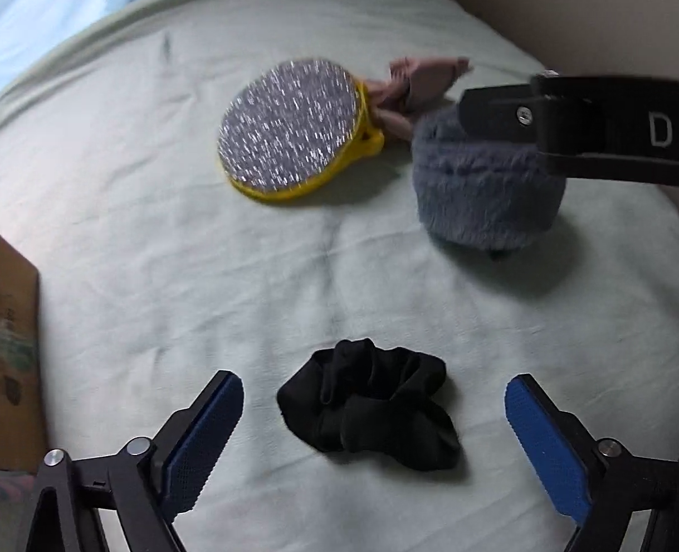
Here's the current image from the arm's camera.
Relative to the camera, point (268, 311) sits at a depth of 7 in.
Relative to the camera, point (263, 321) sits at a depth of 7 in.
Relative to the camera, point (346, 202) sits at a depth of 8 in.
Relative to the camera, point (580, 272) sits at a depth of 7 in.
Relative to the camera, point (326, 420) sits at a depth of 5 in.
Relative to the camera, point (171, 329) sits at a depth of 7 in.
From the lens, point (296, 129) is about 8 in away.
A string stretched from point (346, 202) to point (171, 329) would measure 5 in.
